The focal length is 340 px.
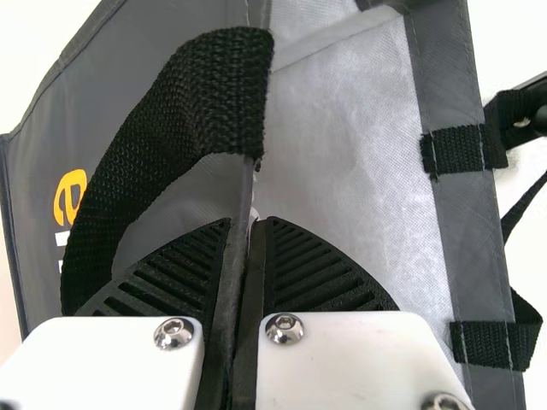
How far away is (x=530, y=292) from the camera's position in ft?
0.871

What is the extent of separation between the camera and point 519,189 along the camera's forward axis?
0.834 ft

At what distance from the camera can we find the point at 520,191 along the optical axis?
0.834 ft

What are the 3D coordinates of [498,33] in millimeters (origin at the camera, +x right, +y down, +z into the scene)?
(166, -126, 245)

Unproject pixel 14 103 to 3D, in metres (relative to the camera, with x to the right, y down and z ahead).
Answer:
(-0.342, -0.133, 0.438)

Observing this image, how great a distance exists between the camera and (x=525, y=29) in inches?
9.35

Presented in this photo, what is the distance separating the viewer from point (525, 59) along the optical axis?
24.0 cm

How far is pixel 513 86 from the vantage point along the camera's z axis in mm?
244

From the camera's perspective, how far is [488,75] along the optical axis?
0.252 metres

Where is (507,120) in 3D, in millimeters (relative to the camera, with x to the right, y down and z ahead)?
(169, -61, 241)

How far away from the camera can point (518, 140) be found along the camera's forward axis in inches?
9.63

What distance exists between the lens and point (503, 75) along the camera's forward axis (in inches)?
9.71
